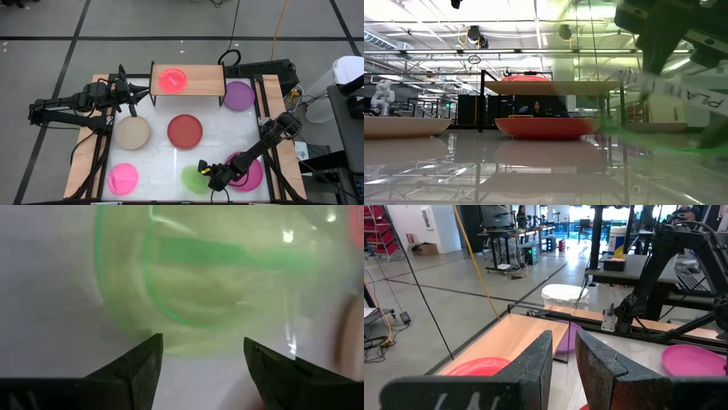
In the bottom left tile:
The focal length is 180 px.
Moving straight along its axis, the tool tip reaches the level of the green plate near x=216, y=290 after 4.7 centimeters.
I need to move sideways to line up with the green plate near x=216, y=290, and the move is 1.6 centimeters right.
